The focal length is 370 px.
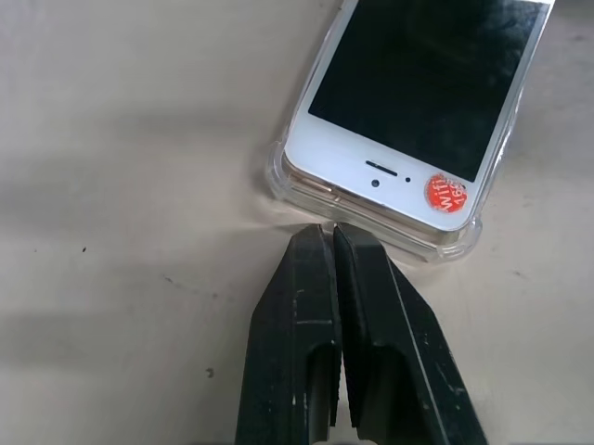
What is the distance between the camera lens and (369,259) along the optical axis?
80 millimetres

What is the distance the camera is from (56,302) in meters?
0.096

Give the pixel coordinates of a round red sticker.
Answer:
(447, 194)

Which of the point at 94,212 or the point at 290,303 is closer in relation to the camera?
the point at 290,303

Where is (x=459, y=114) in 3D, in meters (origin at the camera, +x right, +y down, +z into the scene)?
(0.045, -0.030, 0.104)

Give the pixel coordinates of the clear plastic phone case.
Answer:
(279, 180)

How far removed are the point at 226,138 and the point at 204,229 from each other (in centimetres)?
2.7

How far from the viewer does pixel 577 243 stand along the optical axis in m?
0.104

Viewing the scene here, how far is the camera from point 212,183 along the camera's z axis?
0.104m

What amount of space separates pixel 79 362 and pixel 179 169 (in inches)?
2.24

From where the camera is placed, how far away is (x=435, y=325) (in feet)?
0.211

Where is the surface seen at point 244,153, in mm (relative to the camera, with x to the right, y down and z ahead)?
(-15, -20, 106)

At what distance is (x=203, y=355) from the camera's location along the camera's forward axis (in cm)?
9.3

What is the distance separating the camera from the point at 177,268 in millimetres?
99

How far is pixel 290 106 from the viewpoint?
109 millimetres

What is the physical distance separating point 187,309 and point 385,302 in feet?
0.180

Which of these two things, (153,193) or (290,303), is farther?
(153,193)

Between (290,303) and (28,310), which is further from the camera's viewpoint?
(28,310)
